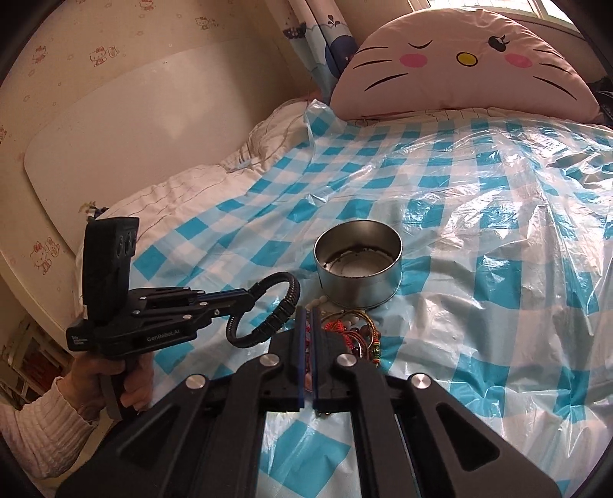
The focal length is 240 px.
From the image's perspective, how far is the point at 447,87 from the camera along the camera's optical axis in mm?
531

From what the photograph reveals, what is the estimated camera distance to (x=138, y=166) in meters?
0.625

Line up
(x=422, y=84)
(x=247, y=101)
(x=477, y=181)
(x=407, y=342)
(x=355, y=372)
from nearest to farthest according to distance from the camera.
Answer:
(x=355, y=372) < (x=407, y=342) < (x=477, y=181) < (x=422, y=84) < (x=247, y=101)

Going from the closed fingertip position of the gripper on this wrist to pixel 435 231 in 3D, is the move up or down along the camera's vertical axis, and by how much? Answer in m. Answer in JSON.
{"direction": "up", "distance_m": 0.070}

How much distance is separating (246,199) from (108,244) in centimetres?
44.7

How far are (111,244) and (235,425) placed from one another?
0.489 ft

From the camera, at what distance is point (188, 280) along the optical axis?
359 mm

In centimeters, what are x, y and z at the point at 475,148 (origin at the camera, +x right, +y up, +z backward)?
(38.8, 25.3, -40.1)

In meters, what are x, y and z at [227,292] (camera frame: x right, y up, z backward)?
(-0.076, -0.034, -0.212)

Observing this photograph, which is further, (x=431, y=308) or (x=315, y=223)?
(x=315, y=223)

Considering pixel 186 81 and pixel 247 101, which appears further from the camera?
pixel 247 101

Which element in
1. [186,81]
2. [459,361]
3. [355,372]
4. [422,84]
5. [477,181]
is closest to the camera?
[355,372]

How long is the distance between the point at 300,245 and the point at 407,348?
0.733 feet

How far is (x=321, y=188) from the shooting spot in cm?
48.2

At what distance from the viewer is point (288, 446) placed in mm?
141

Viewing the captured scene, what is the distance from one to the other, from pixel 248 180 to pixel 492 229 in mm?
593

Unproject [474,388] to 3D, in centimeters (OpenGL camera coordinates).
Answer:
(13.8, -10.9, -13.6)

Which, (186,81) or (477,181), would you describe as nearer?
(477,181)

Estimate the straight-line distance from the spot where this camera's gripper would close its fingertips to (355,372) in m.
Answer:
0.061

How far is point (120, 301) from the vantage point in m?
0.147

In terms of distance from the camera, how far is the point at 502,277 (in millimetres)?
179

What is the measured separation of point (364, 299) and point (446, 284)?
0.092m

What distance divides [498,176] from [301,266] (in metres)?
0.378

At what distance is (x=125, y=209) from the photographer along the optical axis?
44.3 centimetres

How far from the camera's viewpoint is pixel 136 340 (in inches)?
5.03

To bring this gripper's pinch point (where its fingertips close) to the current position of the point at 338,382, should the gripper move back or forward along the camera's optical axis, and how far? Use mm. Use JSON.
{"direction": "back", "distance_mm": 58}

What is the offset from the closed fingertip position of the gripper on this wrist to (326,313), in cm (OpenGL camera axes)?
(2.0, -2.8, -13.3)
